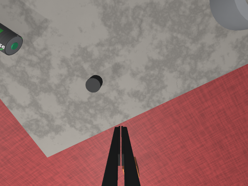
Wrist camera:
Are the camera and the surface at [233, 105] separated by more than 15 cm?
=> yes
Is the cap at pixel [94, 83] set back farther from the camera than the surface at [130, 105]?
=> no
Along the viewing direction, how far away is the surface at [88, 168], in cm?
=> 29.9 cm
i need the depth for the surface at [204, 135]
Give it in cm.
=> 27.9 cm
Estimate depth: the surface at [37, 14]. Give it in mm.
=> 217 mm
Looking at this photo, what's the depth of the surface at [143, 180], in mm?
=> 309 mm
